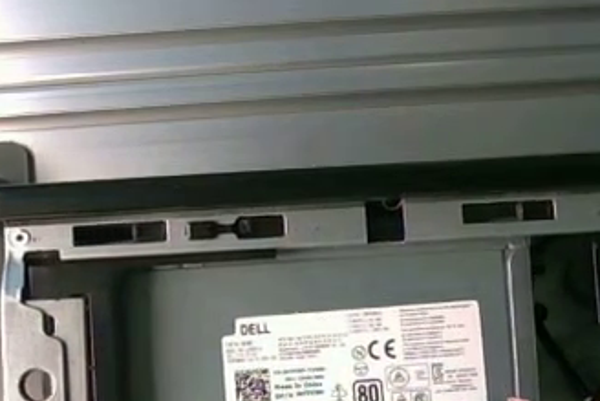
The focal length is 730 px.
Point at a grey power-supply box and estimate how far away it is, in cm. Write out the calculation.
Pixel: (332, 383)
Endpoints: (132, 397), (535, 369)
Size in pixels = √((535 - 132)² + (397 - 369)²) = 404 px
Actual size ≈ 12.0 cm
Depth = focal length × actual size / size in pixels = 730 × 12.0 / 404 = 21.7 cm
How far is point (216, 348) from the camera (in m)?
0.21
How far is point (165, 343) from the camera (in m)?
0.21
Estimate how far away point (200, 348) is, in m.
0.21
